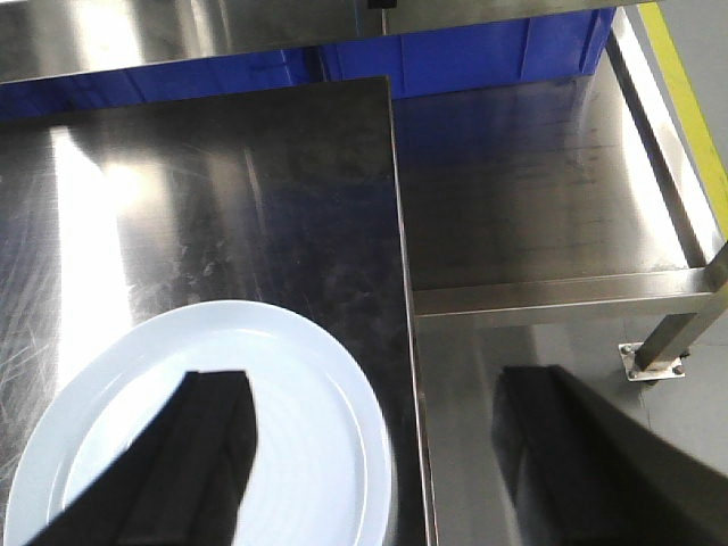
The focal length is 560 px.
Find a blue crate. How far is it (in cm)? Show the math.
Pixel: (554, 46)
Endpoints: (325, 76), (605, 40)
Span in the image = √((605 − 325)² + (76 − 40)²) = 282 px
Real span ≈ 45.7 cm
Distance = focal length × real span ÷ span in the image = 560 × 45.7 ÷ 282 = 90.8 cm
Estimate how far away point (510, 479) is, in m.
0.103
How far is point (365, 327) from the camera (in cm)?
32.2
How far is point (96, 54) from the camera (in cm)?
39.1
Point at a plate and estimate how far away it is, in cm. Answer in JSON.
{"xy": [320, 486], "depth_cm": 27.7}
